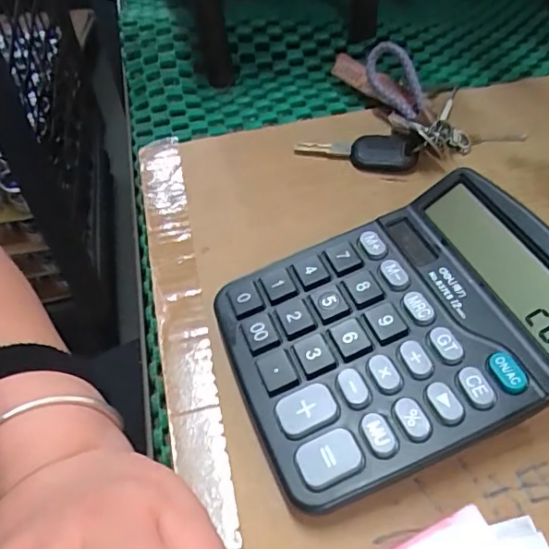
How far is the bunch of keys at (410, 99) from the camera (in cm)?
35.8
